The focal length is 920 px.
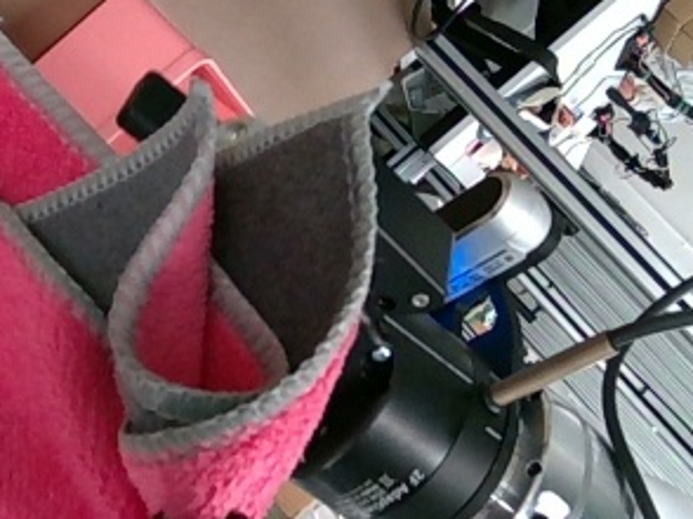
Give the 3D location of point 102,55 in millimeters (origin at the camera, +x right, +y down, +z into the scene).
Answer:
(-204, -170, 740)

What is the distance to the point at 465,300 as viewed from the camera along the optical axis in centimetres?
31.0

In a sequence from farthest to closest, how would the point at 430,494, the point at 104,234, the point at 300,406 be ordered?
the point at 430,494 → the point at 104,234 → the point at 300,406

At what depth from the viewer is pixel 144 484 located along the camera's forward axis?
15.3 cm

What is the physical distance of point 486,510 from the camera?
0.945 ft

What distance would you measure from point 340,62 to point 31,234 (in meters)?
1.077

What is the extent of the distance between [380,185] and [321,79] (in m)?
0.986

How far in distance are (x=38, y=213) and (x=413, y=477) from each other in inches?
5.64

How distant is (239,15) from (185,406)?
0.832 metres

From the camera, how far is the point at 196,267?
0.180 m

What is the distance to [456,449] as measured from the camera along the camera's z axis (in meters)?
0.282

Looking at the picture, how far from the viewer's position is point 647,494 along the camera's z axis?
1.070 ft

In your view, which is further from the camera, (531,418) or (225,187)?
(531,418)

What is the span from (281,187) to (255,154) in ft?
0.034

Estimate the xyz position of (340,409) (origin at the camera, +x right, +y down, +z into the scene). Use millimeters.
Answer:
(-2, 44, 275)

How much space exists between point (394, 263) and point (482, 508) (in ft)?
0.269

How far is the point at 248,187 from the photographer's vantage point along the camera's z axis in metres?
0.194

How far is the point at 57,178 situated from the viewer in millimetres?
201

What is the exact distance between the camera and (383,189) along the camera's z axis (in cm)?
27.1

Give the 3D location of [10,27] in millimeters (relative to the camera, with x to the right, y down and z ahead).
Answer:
(-263, -182, 685)

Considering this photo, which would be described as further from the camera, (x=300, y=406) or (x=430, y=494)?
(x=430, y=494)

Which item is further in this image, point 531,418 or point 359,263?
point 531,418

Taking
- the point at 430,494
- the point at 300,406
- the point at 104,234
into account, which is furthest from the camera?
the point at 430,494
